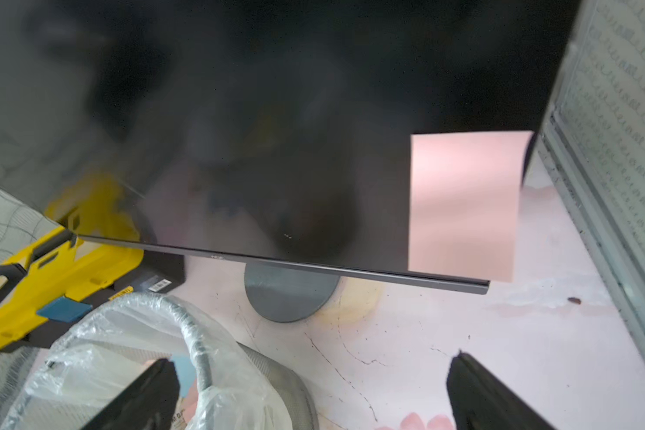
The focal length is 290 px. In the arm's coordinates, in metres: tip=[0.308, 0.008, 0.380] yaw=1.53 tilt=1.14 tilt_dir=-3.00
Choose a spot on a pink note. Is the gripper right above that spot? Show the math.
Pink note: at (465, 166)
Where the gripper would land: (415, 421)
Error right in the picture ≈ 0.072 m
Error up in the picture ≈ 0.088 m
Picture right, in the arm's axes = (cos(yaw), sin(yaw)) = (cos(1.53), sin(1.53)) = (0.041, 0.999)
Picture up, in the arm's axes = (-sin(yaw), cos(yaw)) = (-0.999, 0.041)
Move = error right * picture right + error up * picture up = 0.072 * (0.041, 0.999) + 0.088 * (-0.999, 0.041) = (-0.085, 0.076) m
New position = tip + move = (0.308, 0.008) + (-0.085, 0.076) = (0.223, 0.084) m
Length of the move = sqrt((-0.085)^2 + 0.076^2) = 0.114 m
Lined up (within 0.02 m)? 0.114 >= 0.02, so no
